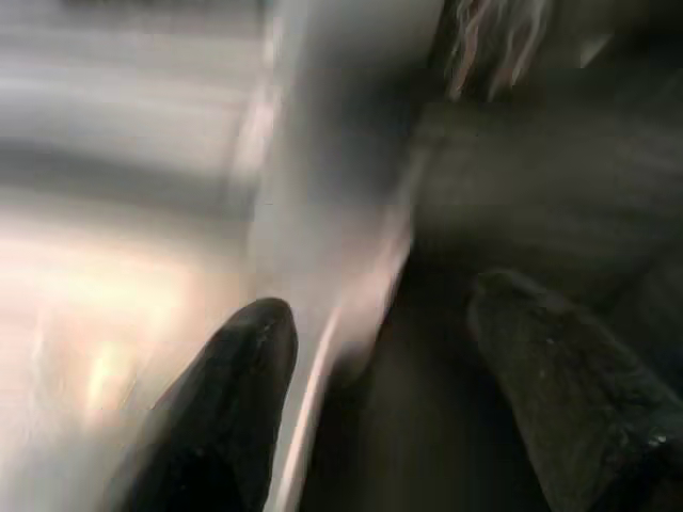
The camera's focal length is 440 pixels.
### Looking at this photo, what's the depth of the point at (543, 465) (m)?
0.070 meters

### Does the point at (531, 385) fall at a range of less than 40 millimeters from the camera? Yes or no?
No

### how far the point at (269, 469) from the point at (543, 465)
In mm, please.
46 millimeters

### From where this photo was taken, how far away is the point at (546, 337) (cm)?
7.1 centimeters

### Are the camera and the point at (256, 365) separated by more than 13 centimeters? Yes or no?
No

